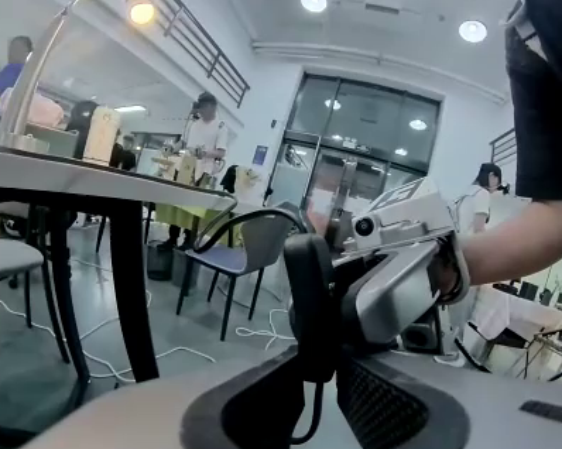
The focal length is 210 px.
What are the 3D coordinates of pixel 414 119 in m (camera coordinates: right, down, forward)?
(3.011, -2.568, 4.197)

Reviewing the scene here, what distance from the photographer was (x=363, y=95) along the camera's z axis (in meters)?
4.58

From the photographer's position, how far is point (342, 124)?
15.428 feet

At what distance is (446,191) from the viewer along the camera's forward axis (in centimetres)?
364.7

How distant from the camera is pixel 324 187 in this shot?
187.63 inches

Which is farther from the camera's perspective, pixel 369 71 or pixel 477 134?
pixel 369 71

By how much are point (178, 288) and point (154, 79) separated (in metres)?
3.43

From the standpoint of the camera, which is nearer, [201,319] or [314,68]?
[201,319]

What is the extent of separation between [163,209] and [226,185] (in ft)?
9.11

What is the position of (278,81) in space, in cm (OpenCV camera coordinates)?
(-15.2, -354.7, 488.6)

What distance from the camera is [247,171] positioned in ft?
15.41

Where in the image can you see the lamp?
(134, 3)

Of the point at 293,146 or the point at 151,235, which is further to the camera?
the point at 293,146

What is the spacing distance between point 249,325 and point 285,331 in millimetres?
241

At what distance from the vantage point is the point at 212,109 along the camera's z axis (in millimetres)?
2064

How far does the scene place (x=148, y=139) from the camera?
617.9 centimetres

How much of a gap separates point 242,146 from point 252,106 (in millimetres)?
1047

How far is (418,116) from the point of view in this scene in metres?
4.17
